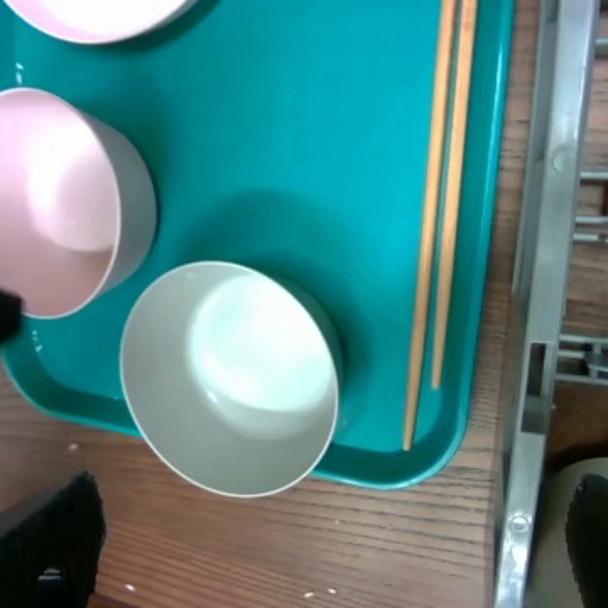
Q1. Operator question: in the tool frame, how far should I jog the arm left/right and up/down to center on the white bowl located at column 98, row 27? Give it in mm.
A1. Left by 130 millimeters, up by 84 millimeters.

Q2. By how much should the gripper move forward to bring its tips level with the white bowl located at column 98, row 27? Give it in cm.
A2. ~26.1 centimeters.

